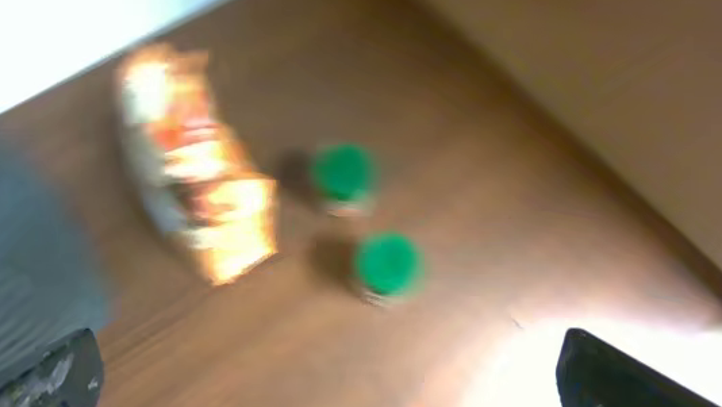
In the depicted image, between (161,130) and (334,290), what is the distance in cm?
26.6

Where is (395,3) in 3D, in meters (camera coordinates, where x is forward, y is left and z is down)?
(0.715, -0.056, -0.329)

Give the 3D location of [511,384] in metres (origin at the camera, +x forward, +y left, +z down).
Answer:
(0.506, -0.168, 0.203)

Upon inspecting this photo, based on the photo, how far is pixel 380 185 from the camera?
588 mm

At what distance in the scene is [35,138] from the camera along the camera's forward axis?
0.58 m

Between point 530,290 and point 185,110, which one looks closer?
point 185,110

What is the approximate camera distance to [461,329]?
52.5cm

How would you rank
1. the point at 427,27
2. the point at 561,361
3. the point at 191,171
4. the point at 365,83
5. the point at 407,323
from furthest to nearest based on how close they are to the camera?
the point at 427,27, the point at 365,83, the point at 407,323, the point at 191,171, the point at 561,361

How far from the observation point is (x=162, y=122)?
421mm

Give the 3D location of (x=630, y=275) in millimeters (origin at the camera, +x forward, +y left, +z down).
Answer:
(565, -334, 89)

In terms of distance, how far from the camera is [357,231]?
1.842ft

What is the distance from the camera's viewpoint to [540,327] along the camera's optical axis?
53.2cm

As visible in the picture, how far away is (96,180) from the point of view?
56.5cm

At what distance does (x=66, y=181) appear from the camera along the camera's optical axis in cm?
56.1

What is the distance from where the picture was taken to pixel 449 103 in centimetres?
64.5

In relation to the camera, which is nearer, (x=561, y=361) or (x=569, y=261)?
(x=561, y=361)

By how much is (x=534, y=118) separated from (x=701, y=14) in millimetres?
231

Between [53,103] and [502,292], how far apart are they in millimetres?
671

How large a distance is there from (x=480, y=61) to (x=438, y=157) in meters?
0.19

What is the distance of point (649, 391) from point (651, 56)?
53.9cm

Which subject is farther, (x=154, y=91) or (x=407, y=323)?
(x=407, y=323)

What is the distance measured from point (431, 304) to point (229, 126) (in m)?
0.36

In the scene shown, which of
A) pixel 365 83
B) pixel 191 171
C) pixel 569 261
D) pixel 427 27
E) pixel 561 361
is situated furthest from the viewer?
pixel 427 27
